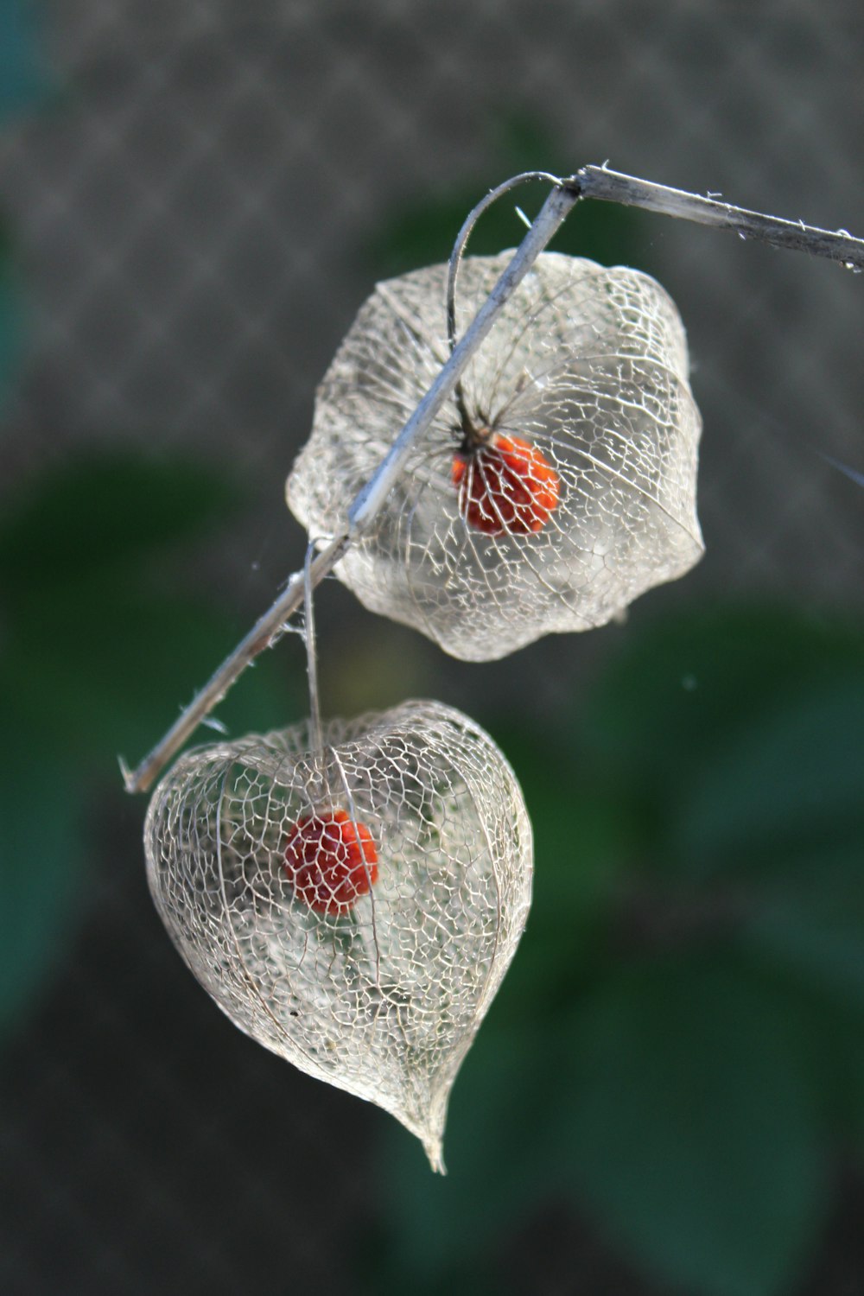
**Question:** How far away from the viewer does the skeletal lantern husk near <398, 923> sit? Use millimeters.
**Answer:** The skeletal lantern husk near <398, 923> sits about 216mm away.

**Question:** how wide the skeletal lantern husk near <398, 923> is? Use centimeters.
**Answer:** Just about 4.1cm.

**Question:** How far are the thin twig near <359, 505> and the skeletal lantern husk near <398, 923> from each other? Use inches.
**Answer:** It comes to 2.0in.

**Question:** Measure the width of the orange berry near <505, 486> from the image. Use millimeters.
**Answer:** 12mm

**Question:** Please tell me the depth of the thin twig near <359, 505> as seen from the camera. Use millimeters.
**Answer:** Somewhere near 190mm.

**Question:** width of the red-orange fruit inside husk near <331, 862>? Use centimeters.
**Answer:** Something like 1.1cm.

